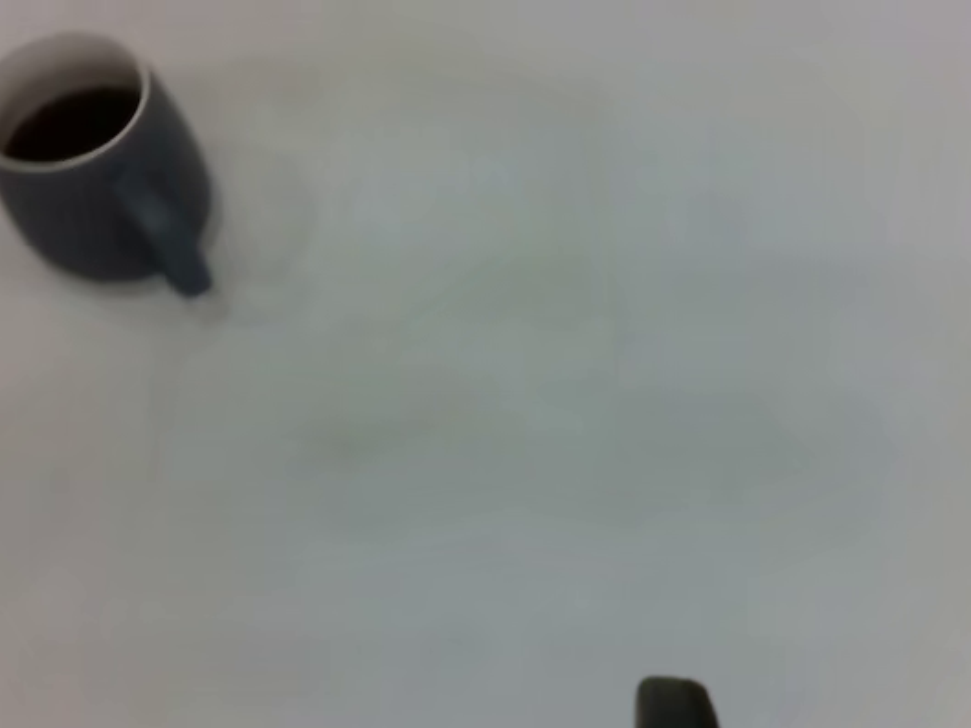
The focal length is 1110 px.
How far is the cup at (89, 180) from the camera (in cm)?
50.4
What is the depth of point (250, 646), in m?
0.477
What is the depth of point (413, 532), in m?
0.498
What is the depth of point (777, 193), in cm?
57.4
